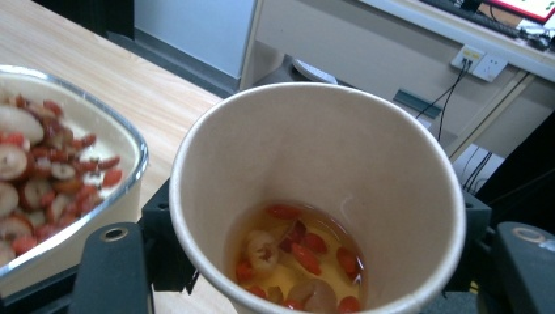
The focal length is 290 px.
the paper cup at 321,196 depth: 0.13 m
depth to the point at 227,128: 0.09 m
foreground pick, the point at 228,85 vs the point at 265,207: The point at 265,207
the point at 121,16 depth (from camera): 1.45 m
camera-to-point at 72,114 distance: 0.19 m
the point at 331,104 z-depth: 0.10 m
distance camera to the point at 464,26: 1.10 m
